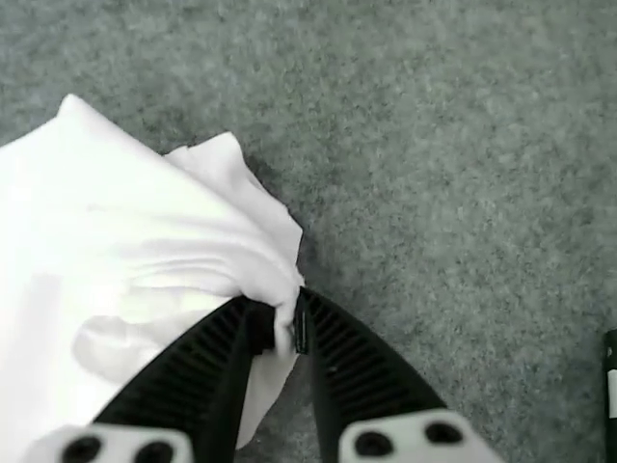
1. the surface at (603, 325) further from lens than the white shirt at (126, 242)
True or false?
true
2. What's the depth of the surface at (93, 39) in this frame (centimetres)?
Close to 20.0 cm.
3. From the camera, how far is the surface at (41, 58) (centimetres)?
Approximately 19.4 cm.
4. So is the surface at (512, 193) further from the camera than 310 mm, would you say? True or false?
false
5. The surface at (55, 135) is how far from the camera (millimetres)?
Approximately 152 mm.
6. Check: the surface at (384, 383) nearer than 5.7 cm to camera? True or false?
false
